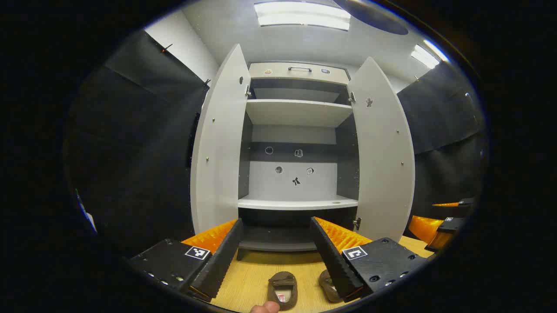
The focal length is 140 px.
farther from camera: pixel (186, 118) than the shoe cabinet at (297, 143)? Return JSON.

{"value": true}

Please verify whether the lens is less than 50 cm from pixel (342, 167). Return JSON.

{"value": false}

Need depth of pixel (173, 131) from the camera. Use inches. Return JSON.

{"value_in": 31.2}

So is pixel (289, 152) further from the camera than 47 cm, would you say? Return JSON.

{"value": true}

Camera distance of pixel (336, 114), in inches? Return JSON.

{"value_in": 23.6}

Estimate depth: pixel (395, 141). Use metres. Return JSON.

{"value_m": 0.273}

